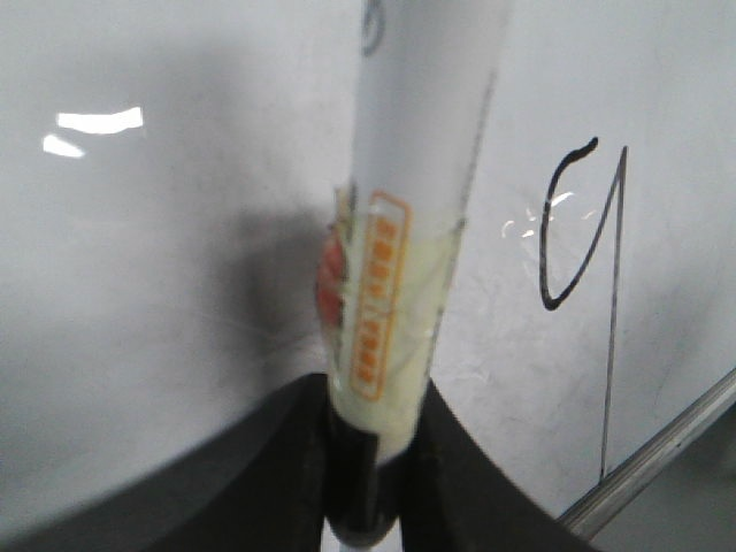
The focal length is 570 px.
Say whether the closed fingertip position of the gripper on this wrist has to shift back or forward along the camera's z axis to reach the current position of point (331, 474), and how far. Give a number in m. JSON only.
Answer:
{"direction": "back", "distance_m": 0.025}

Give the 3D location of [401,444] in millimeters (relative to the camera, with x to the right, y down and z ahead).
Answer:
(5, 30, 88)

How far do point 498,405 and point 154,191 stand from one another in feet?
0.41

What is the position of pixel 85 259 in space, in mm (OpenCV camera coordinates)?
(-44, 1, 89)

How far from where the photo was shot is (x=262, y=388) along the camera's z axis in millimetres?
116

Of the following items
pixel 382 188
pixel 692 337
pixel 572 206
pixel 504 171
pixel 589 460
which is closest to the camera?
pixel 382 188

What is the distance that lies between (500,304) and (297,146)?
8.1 centimetres

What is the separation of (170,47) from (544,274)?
121 millimetres

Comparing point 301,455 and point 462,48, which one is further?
point 462,48

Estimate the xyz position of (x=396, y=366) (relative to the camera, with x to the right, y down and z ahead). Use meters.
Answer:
(0.004, 0.016, 0.078)

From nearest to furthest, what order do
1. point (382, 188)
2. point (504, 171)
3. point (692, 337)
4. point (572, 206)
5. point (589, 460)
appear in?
1. point (382, 188)
2. point (504, 171)
3. point (572, 206)
4. point (589, 460)
5. point (692, 337)

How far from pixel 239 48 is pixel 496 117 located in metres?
0.07

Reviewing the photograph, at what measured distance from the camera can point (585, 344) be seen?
0.20 metres

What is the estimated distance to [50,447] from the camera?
9.5 centimetres

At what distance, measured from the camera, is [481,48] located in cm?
12.1

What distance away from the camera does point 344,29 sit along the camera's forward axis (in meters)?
0.10

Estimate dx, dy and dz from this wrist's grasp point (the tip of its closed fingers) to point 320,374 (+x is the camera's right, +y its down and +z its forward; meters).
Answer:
(-0.009, -0.010, -0.007)

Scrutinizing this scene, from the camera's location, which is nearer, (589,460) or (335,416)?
(335,416)

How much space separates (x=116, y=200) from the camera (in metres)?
0.09

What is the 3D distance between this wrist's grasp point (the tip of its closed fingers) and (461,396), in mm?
52

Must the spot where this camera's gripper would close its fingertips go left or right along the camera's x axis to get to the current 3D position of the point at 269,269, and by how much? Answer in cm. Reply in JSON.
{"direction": "left", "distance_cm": 1.9}

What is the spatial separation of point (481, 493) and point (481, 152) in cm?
8.4

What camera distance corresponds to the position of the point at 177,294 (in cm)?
10.0

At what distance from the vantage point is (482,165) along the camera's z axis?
138mm

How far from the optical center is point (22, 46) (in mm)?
76

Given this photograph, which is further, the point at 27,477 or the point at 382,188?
the point at 27,477

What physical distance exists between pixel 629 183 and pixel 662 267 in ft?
0.17
